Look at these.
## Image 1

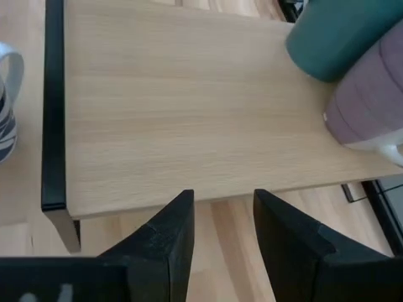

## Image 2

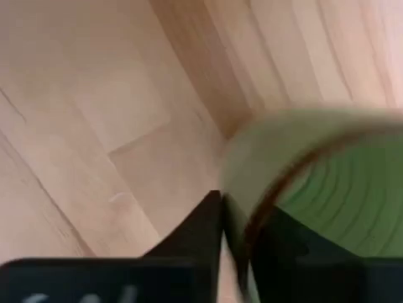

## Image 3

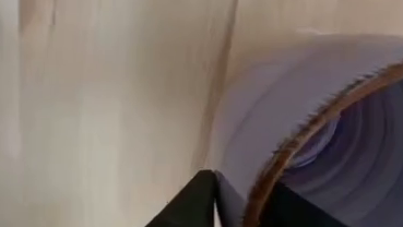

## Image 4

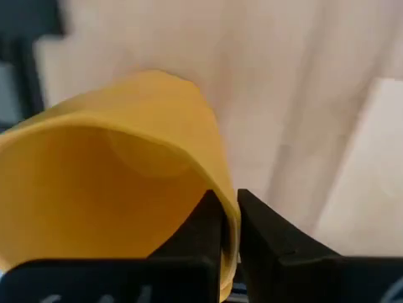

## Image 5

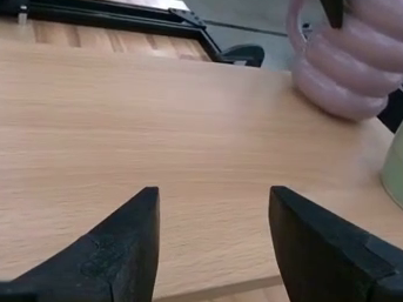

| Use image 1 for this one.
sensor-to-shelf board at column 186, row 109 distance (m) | 0.225 |
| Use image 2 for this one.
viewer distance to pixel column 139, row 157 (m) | 0.177 |
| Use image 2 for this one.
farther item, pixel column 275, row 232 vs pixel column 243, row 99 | pixel column 243, row 99 |
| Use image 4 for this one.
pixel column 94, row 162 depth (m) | 0.145 |
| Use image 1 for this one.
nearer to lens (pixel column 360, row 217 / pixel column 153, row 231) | pixel column 153, row 231 |
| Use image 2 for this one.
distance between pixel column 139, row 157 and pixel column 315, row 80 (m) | 0.124 |
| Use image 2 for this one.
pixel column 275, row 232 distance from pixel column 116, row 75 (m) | 0.134 |
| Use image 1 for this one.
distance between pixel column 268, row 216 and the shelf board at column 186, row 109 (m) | 0.153 |
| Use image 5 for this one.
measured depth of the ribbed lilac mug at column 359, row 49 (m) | 0.287 |
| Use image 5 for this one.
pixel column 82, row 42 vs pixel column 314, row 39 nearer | pixel column 314, row 39 |
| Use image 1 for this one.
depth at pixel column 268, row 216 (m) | 0.087 |
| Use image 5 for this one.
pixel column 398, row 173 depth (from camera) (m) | 0.265 |
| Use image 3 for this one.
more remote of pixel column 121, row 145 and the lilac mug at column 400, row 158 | pixel column 121, row 145 |
